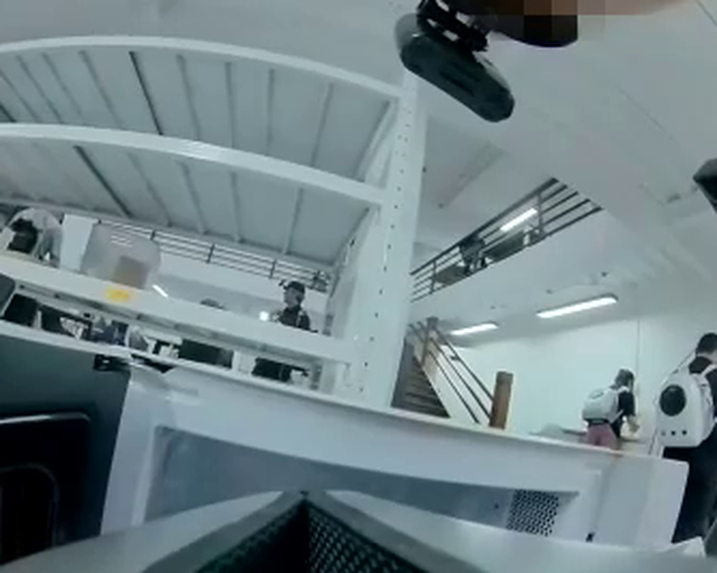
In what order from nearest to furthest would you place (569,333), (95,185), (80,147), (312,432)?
(312,432) → (80,147) → (95,185) → (569,333)

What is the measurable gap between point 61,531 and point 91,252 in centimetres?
108.7

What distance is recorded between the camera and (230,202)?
1.005 meters

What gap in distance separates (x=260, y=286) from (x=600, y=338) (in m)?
5.394

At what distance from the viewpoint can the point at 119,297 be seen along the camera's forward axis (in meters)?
0.590

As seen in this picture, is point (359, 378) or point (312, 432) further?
point (359, 378)

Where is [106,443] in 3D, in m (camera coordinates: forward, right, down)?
(0.091, -0.095, 0.058)

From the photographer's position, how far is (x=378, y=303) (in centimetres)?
76.5

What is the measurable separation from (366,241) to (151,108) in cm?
105.5

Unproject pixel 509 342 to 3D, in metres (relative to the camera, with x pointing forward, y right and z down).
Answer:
(5.135, 2.480, 0.851)

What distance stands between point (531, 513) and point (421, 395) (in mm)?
4413

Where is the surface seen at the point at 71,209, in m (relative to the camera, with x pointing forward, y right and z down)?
(1.096, -1.227, -0.391)

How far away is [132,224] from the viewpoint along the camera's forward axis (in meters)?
1.179

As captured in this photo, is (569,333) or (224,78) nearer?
(224,78)

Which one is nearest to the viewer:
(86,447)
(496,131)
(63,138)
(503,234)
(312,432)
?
(86,447)

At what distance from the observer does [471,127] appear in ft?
6.157

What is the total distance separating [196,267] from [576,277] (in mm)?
6014

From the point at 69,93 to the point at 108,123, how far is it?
0.735 ft

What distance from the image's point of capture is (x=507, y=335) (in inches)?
205.52

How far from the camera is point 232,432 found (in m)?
0.130

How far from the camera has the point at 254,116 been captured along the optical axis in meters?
1.159

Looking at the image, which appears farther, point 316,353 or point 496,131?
point 496,131

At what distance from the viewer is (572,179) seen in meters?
2.072
